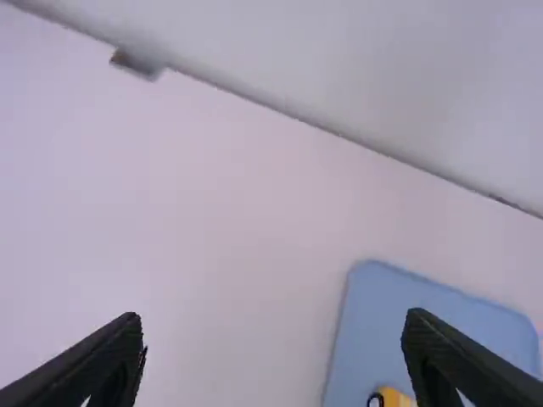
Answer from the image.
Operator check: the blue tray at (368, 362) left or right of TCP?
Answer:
right
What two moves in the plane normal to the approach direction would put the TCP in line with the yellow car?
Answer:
12.0 centimetres to the right; 25.9 centimetres down
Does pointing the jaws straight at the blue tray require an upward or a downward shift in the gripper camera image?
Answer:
down
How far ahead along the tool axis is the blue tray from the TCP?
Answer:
19.5 centimetres
